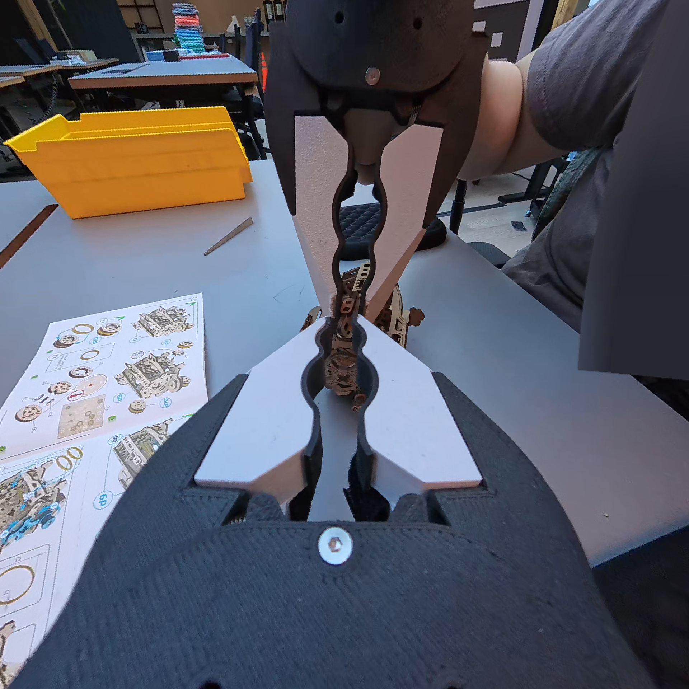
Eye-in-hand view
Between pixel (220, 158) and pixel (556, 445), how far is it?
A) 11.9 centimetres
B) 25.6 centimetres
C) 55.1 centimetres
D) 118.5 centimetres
C) 55.1 centimetres
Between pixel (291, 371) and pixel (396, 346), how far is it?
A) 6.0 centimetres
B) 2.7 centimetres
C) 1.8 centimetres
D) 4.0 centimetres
D) 4.0 centimetres
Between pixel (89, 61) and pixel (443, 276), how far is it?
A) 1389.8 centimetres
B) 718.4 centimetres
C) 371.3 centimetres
B) 718.4 centimetres
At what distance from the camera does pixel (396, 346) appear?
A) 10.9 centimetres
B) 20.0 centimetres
A) 10.9 centimetres
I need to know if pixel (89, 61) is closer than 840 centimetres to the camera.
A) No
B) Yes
B) Yes
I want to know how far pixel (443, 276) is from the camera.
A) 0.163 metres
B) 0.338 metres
B) 0.338 metres
